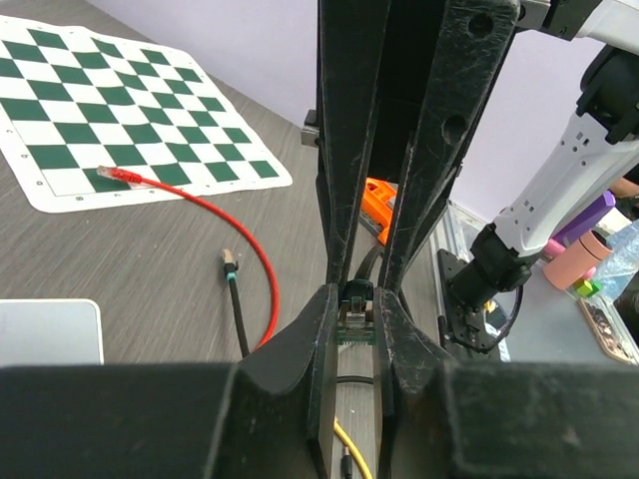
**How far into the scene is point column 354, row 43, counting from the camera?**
5.5 in

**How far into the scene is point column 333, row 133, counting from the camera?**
6.0 in

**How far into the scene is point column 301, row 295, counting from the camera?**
20.1 in

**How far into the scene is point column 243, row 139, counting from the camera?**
26.6 in

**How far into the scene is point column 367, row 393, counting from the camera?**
18.0 in

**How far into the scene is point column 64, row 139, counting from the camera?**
19.5 in

